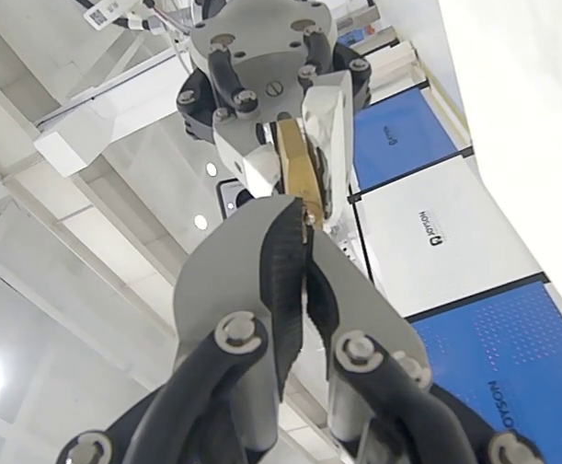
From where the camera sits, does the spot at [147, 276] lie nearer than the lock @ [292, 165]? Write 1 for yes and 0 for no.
0

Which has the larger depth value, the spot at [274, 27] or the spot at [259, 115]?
the spot at [274, 27]

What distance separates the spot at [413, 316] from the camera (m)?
2.64 metres

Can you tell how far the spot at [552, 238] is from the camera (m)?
0.51 metres

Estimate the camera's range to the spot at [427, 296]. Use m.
2.68 metres

